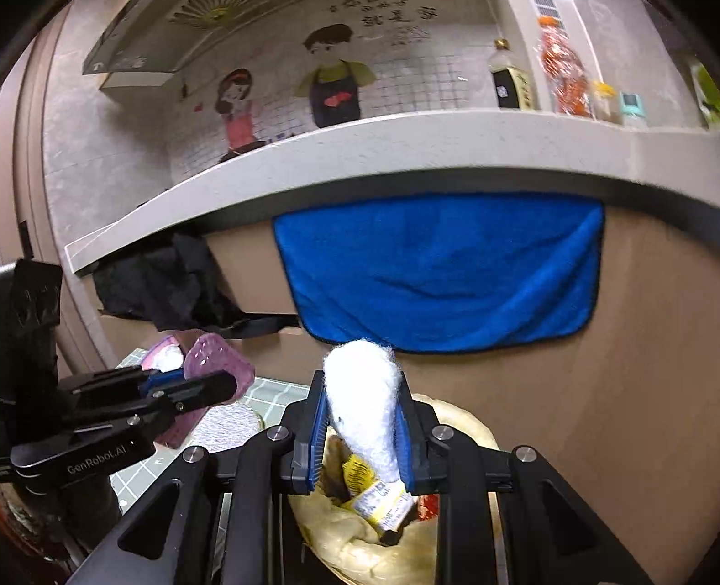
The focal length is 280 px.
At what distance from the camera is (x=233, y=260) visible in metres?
0.360

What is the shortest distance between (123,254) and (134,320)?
0.674 feet

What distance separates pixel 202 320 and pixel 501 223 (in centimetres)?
43.2

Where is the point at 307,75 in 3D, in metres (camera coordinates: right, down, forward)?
(-0.167, -0.711, 0.702)

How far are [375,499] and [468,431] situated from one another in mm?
138

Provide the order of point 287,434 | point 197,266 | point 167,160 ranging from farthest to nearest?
point 167,160
point 197,266
point 287,434

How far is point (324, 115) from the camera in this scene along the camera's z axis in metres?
0.758

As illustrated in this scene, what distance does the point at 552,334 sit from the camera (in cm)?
26.3

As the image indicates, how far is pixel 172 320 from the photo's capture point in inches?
17.28

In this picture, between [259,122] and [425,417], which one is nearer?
[425,417]

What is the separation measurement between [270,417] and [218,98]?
1.125 metres

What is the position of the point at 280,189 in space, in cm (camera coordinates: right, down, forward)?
(-8.2, -10.8, 27.1)

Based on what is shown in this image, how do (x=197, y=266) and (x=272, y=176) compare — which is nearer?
(x=272, y=176)

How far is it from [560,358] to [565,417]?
125 mm

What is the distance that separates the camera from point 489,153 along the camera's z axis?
0.661 ft

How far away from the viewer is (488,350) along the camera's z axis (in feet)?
0.970

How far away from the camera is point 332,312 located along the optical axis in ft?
1.081

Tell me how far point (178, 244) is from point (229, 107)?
812 millimetres

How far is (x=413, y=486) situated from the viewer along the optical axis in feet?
0.205

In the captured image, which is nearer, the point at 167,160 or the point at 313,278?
the point at 313,278

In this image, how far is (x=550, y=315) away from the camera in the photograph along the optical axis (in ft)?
0.835

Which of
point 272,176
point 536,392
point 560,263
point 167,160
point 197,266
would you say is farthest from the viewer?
point 167,160

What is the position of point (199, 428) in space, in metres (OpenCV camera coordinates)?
(-0.247, 0.206, 0.343)
